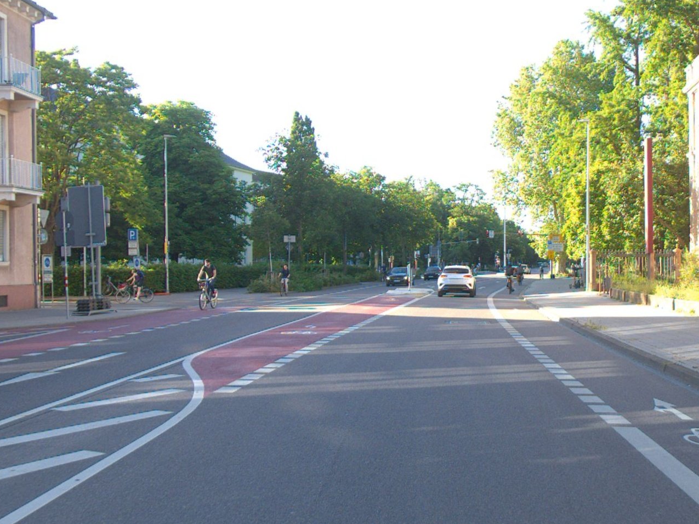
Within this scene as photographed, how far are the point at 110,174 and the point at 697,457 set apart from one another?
1803 inches

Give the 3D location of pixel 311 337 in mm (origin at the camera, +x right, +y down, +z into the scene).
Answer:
(-802, 1532, 18804)

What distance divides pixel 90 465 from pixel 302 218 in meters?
53.9

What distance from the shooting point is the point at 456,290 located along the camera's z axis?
42754 millimetres

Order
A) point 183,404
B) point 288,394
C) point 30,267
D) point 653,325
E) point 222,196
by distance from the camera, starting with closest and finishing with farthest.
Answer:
point 183,404 → point 288,394 → point 653,325 → point 30,267 → point 222,196

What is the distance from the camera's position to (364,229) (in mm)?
78435

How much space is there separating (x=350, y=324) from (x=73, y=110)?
31370 mm

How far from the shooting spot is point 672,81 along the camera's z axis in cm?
5080

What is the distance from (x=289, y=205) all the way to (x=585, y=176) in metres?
21.0

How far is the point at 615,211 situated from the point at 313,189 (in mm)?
24567

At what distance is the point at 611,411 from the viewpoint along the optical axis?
944 centimetres

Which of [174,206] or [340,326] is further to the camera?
[174,206]

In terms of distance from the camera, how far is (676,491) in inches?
241

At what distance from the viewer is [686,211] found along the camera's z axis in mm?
46449

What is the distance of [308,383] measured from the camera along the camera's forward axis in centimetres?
1163

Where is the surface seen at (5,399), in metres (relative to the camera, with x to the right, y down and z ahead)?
(-4.00, 1.53, 10.71)

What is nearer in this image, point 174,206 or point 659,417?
point 659,417

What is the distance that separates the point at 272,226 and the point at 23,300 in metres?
21.6

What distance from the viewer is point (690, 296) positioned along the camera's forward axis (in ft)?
81.5

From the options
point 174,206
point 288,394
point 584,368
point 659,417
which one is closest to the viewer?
point 659,417

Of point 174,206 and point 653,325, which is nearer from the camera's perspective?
point 653,325

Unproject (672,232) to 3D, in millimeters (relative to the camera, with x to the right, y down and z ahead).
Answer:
(16438, -1437, 43957)

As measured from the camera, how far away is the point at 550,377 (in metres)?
12.3
